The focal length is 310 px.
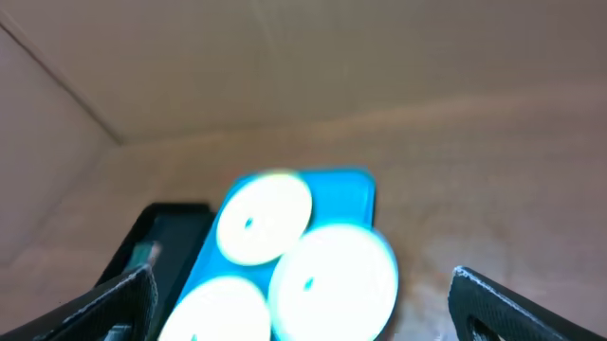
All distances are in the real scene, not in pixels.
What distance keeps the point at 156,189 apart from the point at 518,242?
0.750 metres

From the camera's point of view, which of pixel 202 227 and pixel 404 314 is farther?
pixel 202 227

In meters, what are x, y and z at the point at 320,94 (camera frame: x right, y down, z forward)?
(0.043, -0.168, 0.687)

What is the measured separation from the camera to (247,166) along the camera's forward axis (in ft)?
2.309

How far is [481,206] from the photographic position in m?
0.442

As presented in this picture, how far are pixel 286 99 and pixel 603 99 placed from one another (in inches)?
22.36

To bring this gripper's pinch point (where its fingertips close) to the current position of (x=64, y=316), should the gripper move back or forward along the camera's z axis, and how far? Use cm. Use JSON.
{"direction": "back", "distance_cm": 3.3}

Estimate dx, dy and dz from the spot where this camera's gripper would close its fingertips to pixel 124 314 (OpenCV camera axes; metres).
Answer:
(-0.046, 0.003, -0.015)

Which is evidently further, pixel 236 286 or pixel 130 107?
pixel 130 107

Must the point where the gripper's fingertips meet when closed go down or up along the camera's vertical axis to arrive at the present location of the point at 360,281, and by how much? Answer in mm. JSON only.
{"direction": "down", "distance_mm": 122}

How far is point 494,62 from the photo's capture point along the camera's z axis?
54.3 cm

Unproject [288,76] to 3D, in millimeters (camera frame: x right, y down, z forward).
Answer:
(-26, -204, 672)

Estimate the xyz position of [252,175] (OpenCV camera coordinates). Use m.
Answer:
(-0.105, 0.014, 0.672)

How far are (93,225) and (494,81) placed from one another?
95.7cm

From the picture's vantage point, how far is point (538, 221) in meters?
0.401

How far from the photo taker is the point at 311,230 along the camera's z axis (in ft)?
1.696

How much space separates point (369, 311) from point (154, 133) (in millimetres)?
830

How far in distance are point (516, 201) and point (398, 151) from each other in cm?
20.2

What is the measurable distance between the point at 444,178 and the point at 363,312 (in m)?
0.247

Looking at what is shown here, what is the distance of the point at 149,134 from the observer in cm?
96.7

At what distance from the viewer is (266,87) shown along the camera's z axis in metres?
0.710

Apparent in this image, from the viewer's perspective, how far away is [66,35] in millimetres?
743

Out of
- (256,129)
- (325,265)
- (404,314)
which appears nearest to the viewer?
(404,314)

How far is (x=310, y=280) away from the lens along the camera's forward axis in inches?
17.97

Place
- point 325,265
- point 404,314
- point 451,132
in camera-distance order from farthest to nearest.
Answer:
point 451,132 > point 325,265 > point 404,314

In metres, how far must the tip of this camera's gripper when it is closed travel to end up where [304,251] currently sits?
0.399

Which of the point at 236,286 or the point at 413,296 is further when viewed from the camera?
the point at 236,286
